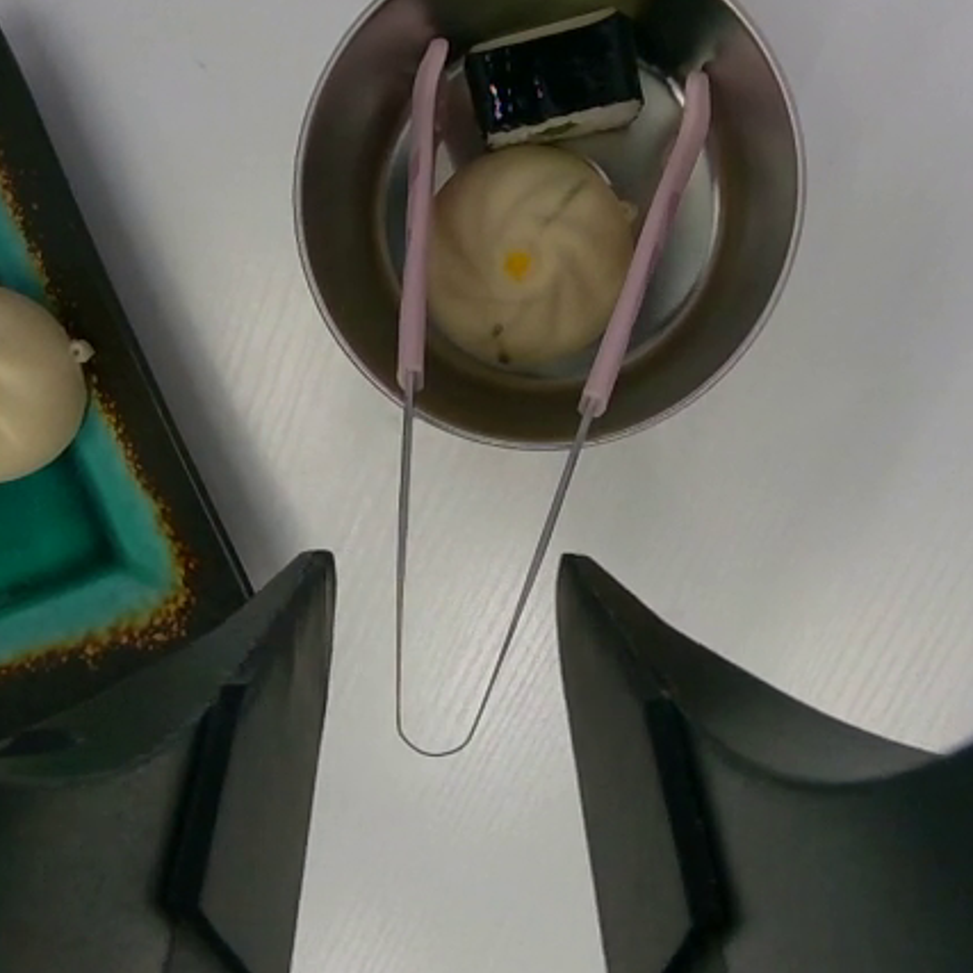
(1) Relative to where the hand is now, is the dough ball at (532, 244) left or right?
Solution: right
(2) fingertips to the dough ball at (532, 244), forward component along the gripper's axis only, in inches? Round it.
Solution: 4 in
